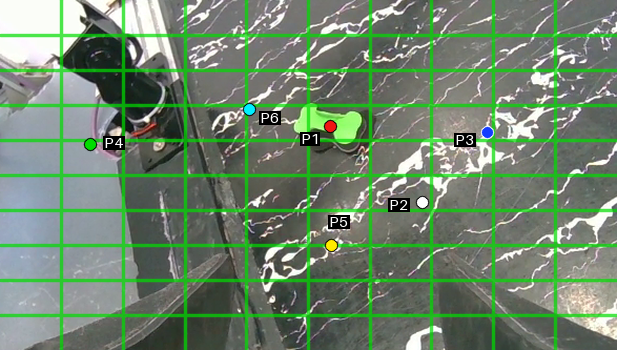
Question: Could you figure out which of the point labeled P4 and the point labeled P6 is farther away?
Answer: the point labeled P4

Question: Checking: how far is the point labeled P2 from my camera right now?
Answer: ~39.5 centimetres

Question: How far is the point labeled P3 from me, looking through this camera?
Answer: ~39.2 centimetres

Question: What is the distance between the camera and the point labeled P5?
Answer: ~42.1 centimetres

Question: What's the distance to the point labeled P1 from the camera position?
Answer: ~45.7 centimetres

